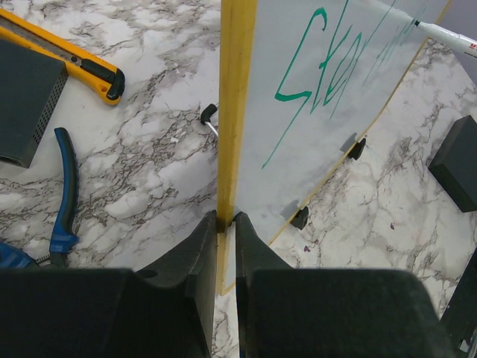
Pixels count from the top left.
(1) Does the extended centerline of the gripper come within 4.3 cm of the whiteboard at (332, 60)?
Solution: no
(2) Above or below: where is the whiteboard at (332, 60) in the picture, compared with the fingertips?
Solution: above
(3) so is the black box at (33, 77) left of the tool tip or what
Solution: yes
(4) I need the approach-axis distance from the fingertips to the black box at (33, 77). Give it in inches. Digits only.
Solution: 6.0
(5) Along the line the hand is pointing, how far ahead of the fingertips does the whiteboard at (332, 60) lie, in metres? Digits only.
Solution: 0.032
